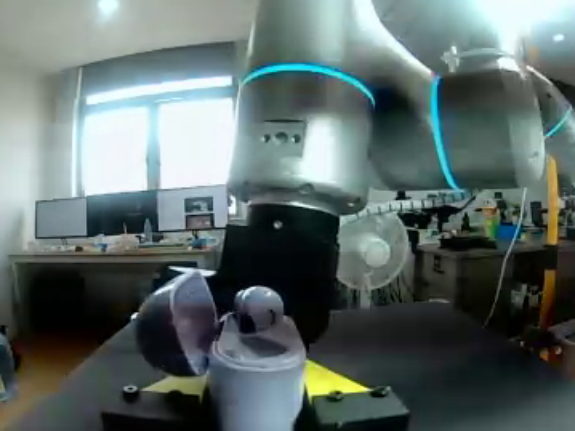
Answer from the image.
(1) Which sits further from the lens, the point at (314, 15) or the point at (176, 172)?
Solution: point at (176, 172)
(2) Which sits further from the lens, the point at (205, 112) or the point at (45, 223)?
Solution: point at (205, 112)
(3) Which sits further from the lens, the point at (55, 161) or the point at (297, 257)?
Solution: point at (55, 161)
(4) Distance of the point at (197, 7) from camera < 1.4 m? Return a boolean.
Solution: false
